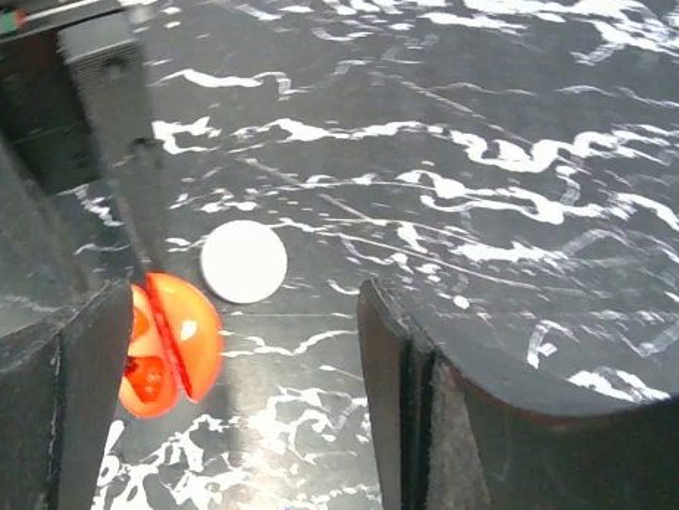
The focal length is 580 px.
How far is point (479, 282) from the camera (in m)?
0.383
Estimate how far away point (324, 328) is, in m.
0.355
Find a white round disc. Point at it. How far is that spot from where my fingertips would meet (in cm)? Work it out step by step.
Where the fingertips would meet: pixel (244, 289), depth ≈ 14.9 cm
White round disc: pixel (243, 259), depth ≈ 34.5 cm
Forward = object depth - fingertip depth = 34.5 - 14.9 = 19.6 cm
Right of the fingertips ≈ -1.1 cm
Down from the fingertips ≈ 0.4 cm
Distance = √(forward² + right² + down²) = √(19.6² + (-1.1)² + 0.4²) = 19.6 cm
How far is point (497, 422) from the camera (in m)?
0.066
